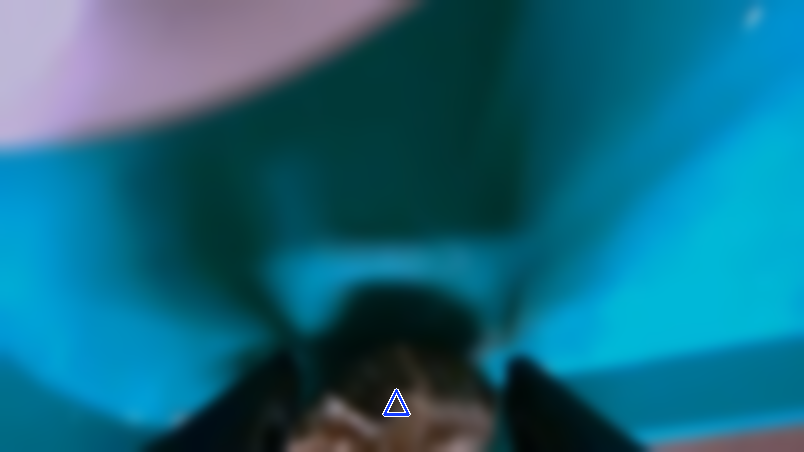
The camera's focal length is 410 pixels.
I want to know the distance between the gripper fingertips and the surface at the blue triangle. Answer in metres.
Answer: 0.009 metres
